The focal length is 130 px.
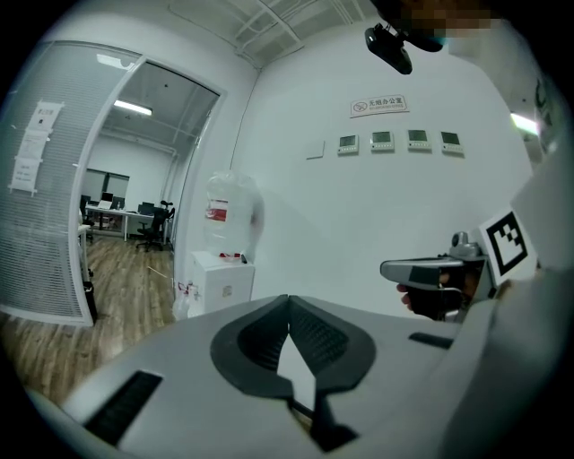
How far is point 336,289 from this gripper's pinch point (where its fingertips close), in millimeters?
431

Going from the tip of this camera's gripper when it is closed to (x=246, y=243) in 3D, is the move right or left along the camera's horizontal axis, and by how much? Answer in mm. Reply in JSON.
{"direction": "left", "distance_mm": 230}

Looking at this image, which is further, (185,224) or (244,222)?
(185,224)

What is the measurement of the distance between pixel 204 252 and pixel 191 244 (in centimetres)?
46.0

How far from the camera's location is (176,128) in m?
2.255

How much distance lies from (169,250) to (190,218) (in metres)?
2.861

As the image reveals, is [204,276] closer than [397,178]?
No

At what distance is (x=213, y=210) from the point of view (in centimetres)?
60.9

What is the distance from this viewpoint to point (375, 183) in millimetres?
413

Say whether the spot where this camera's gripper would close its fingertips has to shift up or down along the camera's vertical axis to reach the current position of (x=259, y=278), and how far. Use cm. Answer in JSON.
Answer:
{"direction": "down", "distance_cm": 21.7}

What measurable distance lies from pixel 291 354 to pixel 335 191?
0.795 meters

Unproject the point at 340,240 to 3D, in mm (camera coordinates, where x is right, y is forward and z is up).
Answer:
(199, 478, -41)

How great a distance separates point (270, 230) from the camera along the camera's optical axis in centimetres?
70.2

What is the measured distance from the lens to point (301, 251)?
575mm

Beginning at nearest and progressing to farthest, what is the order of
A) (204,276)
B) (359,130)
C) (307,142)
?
(359,130) → (204,276) → (307,142)

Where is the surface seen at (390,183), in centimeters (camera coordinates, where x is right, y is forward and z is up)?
(35.2, 37.9, 15.7)

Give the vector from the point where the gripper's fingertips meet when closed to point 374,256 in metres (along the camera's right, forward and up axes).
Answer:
(0.284, 0.289, -0.037)

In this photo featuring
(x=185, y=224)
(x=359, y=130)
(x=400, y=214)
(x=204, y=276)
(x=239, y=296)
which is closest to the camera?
(x=400, y=214)

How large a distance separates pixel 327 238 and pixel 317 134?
504mm

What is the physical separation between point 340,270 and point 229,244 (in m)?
0.514

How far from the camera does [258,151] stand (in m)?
0.844

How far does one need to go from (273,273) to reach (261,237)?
0.212 meters

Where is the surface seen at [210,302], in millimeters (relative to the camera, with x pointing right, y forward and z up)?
(-361, 553, -349)

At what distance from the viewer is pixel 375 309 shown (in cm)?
37.0

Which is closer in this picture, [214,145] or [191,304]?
[191,304]

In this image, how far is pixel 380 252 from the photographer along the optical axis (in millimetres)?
388

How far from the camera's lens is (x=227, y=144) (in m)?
1.075
